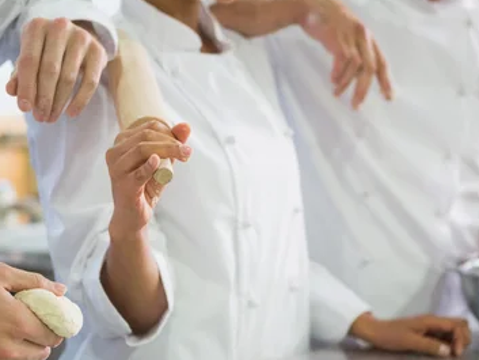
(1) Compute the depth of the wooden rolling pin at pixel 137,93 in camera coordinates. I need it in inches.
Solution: 68.8 in
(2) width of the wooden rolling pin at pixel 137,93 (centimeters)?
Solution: 5.7 cm
